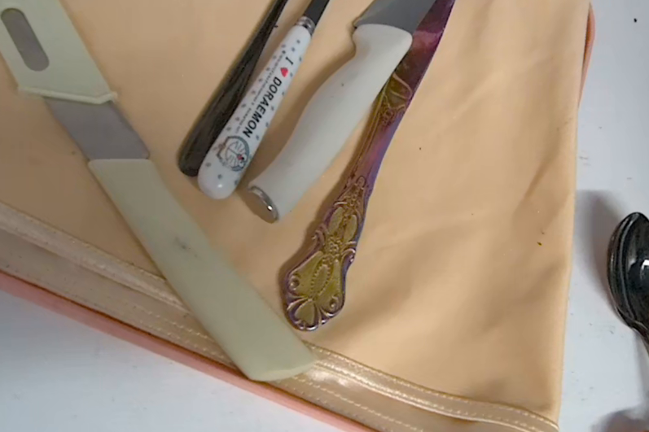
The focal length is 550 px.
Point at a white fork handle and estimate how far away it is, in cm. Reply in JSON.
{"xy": [238, 144], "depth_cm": 21.6}
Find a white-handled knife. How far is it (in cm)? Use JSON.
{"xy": [26, 19], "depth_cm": 20.2}
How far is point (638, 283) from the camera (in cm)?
29.4
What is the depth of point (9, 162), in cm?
19.4
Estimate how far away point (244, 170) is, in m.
0.221
